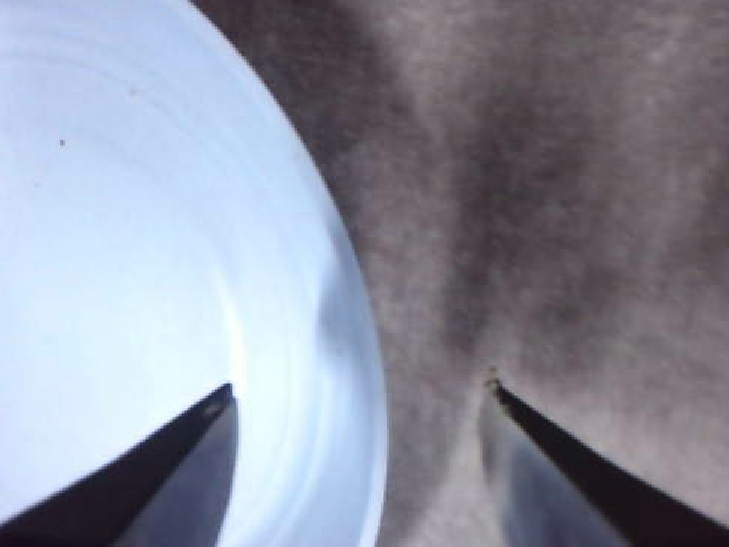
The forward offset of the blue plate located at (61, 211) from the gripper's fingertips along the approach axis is 5 cm.
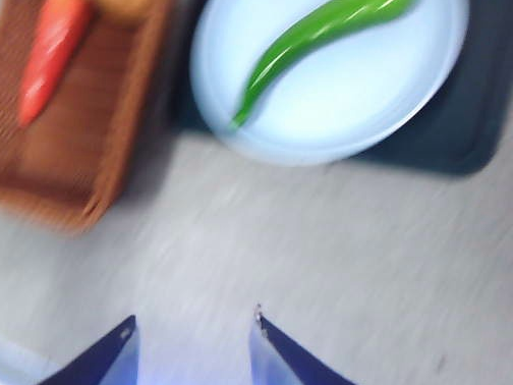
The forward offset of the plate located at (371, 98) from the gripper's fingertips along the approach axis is 26 cm.
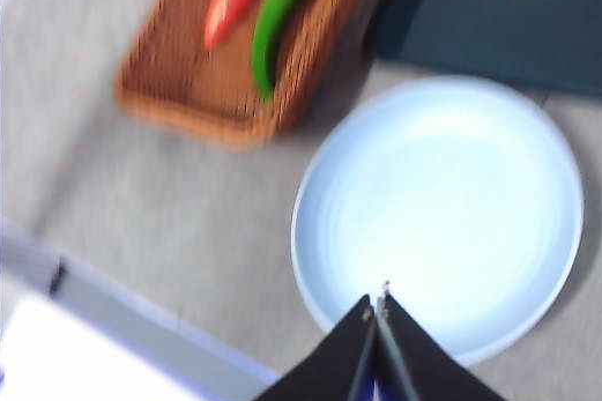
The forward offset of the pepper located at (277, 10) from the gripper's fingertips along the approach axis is 38 cm.
